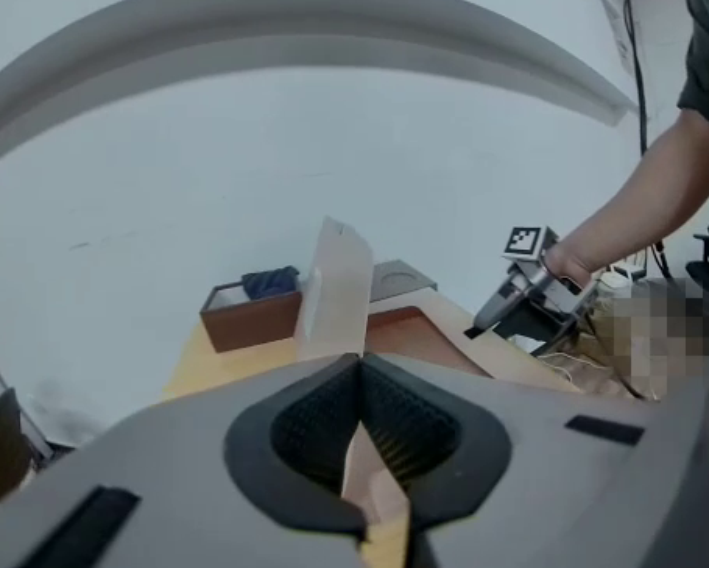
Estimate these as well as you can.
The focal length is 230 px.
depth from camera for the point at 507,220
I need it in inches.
Approx. 29.7in.

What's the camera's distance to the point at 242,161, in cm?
Approx. 47.2cm.

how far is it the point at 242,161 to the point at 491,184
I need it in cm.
Approx. 76.8cm.

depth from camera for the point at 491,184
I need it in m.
Approx. 0.681m.

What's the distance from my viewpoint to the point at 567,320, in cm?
Approx. 28.9cm.

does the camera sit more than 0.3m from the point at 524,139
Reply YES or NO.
YES.

